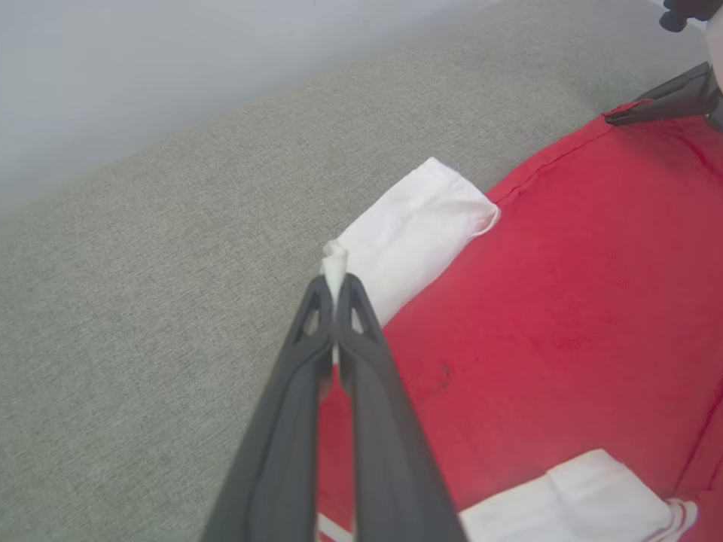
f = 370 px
(1) From the camera, how far is point (261, 159)? (Unit: centimeters)
Solution: 29.7
(2) What's the camera-distance offset of the pale wall @ (96, 75) beyond the garment @ (585, 286)? (Unit: centimeters)
Solution: 11.8
(3) Depth estimate for point (568, 142), please. (Unit: centimeters)
Solution: 31.7
(4) What's the range from the camera to point (0, 345)? (Unit: centimeters)
Solution: 21.8
(5) Would you say point (581, 516) or point (521, 241) is farther from the camera?
Solution: point (521, 241)
(6) Note to self: check how much farther point (526, 165) is from the camera than point (582, 309). (Unit: centimeters)
Solution: 4.9
(7) Point (526, 165) from the garment @ (585, 286), distance? (Unit: centimeters)
Solution: 10.8
